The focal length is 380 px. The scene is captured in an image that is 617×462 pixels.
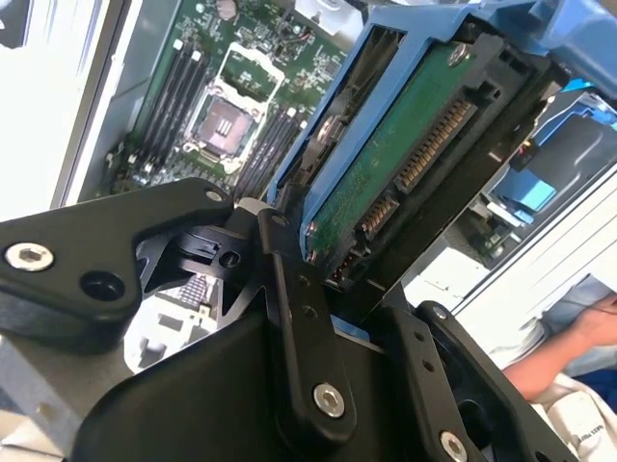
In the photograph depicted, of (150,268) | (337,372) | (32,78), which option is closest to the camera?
(337,372)

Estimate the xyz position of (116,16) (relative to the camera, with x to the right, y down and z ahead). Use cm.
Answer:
(-13.7, -15.3, 27.2)

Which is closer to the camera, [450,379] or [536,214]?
[450,379]

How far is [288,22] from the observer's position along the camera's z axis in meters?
0.404

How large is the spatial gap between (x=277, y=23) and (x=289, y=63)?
0.041 meters

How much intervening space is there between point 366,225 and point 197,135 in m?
0.409

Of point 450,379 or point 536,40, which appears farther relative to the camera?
point 450,379

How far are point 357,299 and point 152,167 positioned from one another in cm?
44.3

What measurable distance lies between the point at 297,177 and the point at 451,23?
82 mm

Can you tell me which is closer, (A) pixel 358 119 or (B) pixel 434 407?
(B) pixel 434 407

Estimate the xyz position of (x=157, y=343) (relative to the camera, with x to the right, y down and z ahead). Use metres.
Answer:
(-0.266, 0.204, 0.678)

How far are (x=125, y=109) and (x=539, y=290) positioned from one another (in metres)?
0.680

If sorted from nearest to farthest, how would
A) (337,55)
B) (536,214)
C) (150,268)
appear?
(150,268) → (536,214) → (337,55)

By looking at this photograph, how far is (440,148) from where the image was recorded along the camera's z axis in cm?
9.0

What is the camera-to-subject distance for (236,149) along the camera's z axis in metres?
0.476

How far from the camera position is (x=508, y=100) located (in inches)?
3.25

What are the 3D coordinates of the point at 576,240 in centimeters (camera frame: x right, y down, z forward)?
(42.1, 1.7, 58.9)

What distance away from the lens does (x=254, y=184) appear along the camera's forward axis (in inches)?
19.70

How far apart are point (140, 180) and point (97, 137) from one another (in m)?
0.177

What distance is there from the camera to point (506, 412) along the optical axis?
0.090m

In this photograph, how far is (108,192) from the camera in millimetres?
488

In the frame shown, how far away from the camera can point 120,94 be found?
358mm

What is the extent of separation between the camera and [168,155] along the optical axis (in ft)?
1.577
